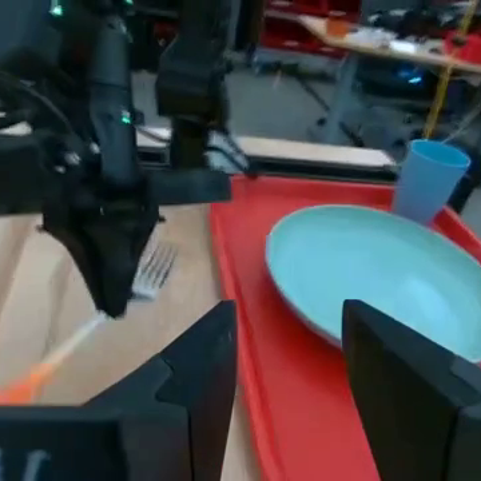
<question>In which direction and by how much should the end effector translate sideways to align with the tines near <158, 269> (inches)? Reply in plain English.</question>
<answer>I need to move sideways to line up with the tines near <158, 269>, and the move is 3.9 inches left.</answer>
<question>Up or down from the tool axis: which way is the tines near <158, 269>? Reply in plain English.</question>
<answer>For pointing at the tines near <158, 269>, the required vertical shift in the end effector's frame is down.</answer>
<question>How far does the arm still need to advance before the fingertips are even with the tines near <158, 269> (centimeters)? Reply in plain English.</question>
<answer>The forward offset of the tines near <158, 269> from the gripper's fingertips along the gripper's axis is 30.0 centimeters.</answer>
